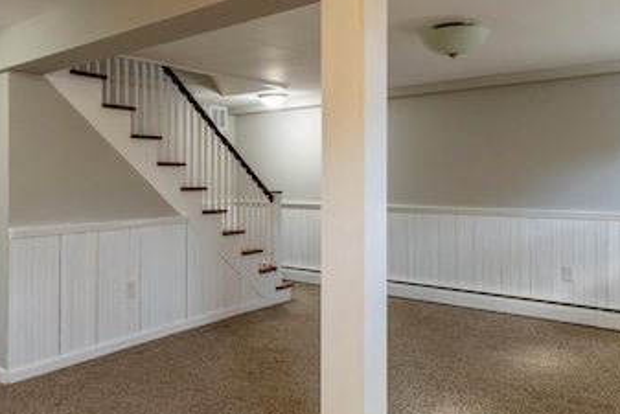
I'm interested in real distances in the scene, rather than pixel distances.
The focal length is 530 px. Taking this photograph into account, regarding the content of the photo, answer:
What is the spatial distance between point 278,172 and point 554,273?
3.57m

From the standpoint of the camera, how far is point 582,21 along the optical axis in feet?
10.5

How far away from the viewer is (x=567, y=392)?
3.22 m

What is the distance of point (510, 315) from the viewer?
16.3ft

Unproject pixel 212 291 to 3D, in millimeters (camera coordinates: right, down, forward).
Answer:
(-878, 756, 4804)

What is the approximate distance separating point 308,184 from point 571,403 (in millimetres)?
4238

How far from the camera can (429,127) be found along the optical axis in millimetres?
5572

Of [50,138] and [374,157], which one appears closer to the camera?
[374,157]

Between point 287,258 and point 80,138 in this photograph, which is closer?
point 80,138

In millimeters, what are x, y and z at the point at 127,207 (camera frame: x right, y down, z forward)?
(-1404, -5, 4081)

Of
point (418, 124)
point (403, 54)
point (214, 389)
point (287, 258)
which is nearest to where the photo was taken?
point (214, 389)

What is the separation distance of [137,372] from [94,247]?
955 millimetres

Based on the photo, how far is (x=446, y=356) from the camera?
386cm

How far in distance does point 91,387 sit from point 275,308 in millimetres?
2261

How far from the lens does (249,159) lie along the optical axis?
721 centimetres

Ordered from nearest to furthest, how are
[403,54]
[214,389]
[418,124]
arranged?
[214,389]
[403,54]
[418,124]

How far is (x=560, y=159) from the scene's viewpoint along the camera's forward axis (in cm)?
478

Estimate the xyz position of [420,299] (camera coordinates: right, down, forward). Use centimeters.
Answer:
(115, 95, 557)

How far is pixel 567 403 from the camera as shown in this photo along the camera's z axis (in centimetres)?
307

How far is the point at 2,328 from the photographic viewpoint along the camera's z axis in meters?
3.41

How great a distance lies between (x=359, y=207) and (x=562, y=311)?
372 centimetres

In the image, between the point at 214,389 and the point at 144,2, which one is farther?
the point at 214,389

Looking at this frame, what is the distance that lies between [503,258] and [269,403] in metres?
2.98
